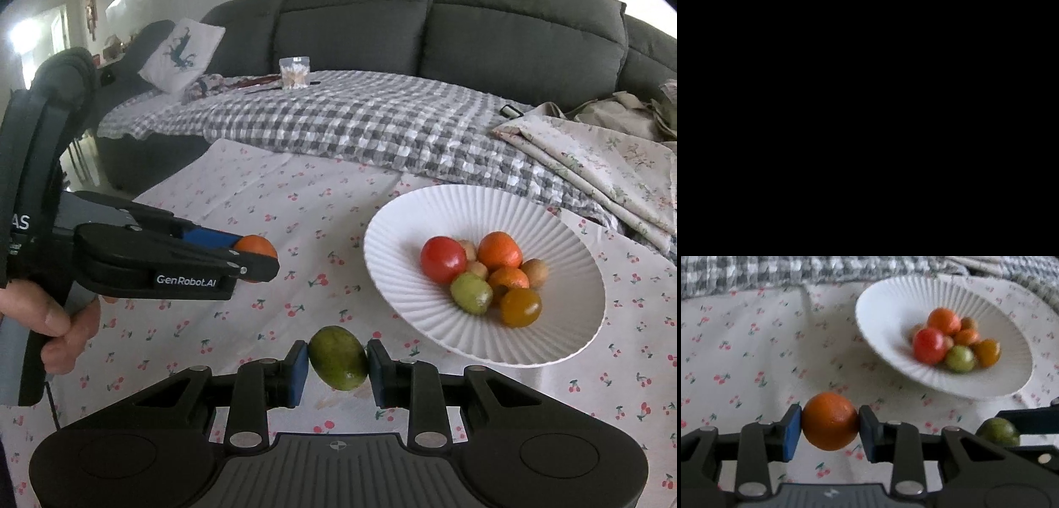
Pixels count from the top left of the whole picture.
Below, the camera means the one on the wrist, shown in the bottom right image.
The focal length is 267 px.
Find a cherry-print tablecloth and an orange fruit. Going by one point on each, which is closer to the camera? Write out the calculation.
Cherry-print tablecloth: pixel (691, 358), depth ≈ 26.7 cm
Orange fruit: pixel (829, 421), depth ≈ 13.4 cm
Compare the depths: 13.4 < 26.7
Closer: orange fruit
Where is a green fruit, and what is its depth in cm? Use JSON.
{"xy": [998, 430], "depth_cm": 13.6}
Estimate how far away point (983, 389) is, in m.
0.217
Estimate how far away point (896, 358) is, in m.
0.238
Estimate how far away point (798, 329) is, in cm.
31.1
